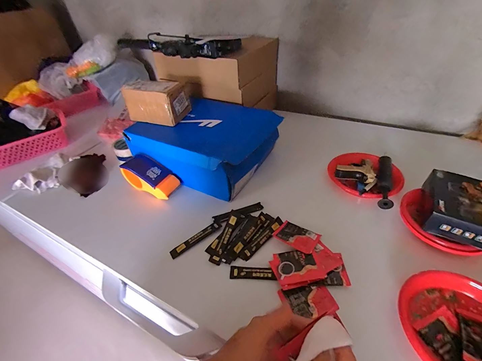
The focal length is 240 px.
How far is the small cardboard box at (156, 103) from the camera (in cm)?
64.6
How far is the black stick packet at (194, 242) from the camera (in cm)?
48.9
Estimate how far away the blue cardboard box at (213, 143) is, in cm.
65.3
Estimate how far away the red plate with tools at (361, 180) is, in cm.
56.4
